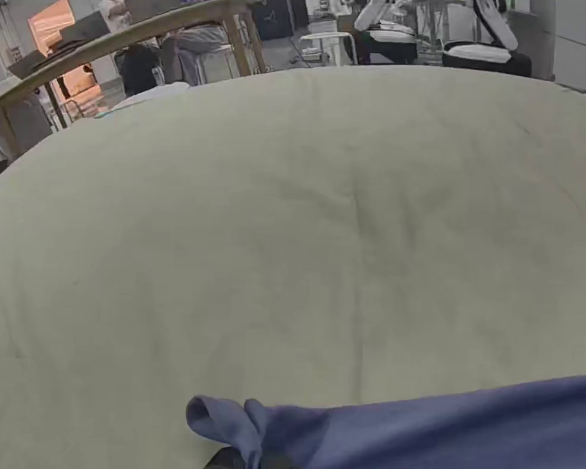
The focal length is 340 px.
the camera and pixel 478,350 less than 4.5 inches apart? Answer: Nope
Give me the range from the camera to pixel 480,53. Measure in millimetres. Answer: Around 2157 millimetres.
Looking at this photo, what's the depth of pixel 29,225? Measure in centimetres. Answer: Depth: 35.3 centimetres.
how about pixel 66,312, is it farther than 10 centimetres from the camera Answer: Yep
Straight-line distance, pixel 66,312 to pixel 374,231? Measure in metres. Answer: That's roughly 0.231 metres.
